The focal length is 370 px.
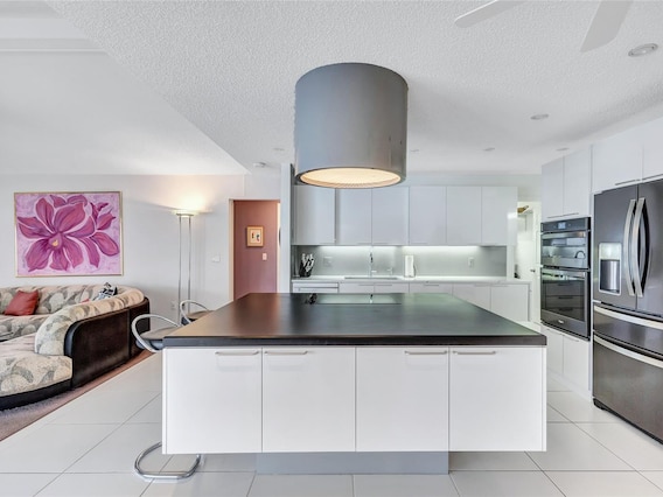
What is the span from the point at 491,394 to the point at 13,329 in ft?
17.8

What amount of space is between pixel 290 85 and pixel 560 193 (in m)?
2.80

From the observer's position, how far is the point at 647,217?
2397mm

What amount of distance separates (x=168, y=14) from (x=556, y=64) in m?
1.90

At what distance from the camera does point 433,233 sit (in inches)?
193

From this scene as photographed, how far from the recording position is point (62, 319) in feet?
11.3

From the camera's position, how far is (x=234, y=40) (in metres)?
1.75

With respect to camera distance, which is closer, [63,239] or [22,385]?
[22,385]

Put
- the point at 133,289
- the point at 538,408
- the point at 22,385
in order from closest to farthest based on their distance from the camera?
the point at 538,408
the point at 22,385
the point at 133,289

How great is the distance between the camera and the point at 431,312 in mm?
2270

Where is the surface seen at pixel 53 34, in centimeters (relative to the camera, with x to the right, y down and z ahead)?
(-223, -172, 304)

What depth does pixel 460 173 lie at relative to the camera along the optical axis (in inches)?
195

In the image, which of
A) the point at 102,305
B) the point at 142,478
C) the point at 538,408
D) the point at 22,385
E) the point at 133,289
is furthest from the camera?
the point at 133,289

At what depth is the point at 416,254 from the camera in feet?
17.3

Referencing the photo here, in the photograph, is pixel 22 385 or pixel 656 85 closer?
pixel 656 85

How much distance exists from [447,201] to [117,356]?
4364 mm

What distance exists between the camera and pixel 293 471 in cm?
204

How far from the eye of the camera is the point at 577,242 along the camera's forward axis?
10.4 feet

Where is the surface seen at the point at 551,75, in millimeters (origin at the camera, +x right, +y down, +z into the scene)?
(1236, -972, 2007)

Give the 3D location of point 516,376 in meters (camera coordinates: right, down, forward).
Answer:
(0.88, 0.60, 1.70)

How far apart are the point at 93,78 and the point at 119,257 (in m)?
3.04

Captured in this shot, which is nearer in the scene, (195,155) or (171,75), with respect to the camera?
(171,75)

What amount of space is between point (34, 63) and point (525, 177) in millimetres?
5740
